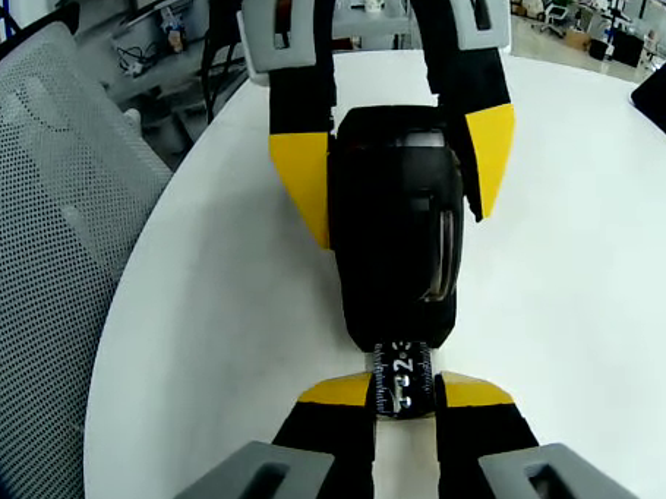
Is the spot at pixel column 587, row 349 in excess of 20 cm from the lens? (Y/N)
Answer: N.
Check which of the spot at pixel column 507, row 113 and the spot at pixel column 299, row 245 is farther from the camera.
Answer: The spot at pixel column 299, row 245.
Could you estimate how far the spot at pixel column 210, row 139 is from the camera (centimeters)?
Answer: 28.6 cm.
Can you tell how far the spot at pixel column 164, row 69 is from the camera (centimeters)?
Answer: 91.6 cm.
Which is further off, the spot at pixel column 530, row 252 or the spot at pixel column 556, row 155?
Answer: The spot at pixel column 556, row 155.
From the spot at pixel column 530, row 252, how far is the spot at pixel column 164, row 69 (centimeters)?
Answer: 128.4 cm.
